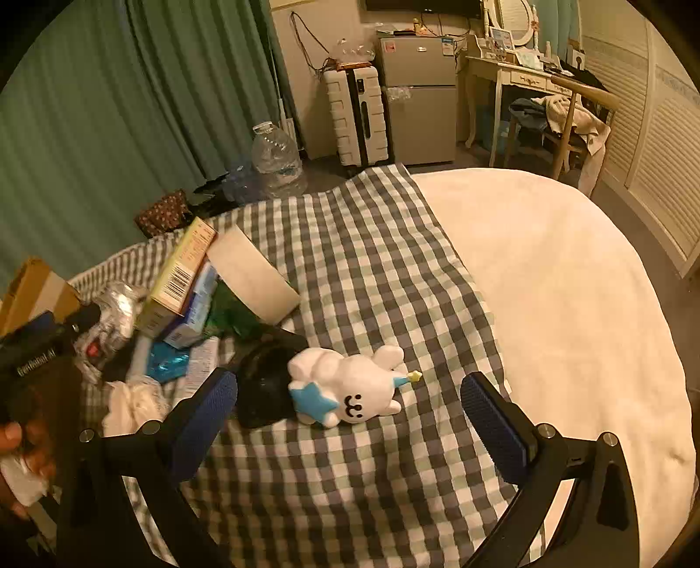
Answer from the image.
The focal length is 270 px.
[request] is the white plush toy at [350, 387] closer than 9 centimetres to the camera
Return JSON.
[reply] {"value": false}
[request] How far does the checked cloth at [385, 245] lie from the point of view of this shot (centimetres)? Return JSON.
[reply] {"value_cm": 24.0}
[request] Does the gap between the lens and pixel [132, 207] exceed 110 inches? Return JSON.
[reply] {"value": false}
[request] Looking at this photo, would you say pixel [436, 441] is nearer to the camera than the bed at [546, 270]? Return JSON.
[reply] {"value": true}
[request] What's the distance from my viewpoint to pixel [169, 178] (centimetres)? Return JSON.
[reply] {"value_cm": 142.2}
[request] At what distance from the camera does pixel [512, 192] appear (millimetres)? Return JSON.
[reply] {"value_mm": 269}
